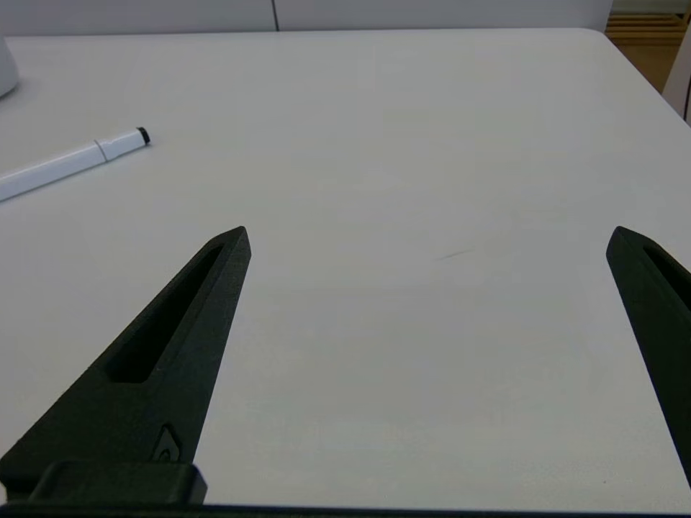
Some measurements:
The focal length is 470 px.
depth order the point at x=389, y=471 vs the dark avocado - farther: no dark avocado in view
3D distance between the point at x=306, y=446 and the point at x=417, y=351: 8.0 cm
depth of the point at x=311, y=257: 32.4 cm
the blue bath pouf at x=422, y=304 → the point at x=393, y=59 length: blue bath pouf not visible
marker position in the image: x=34, y=176
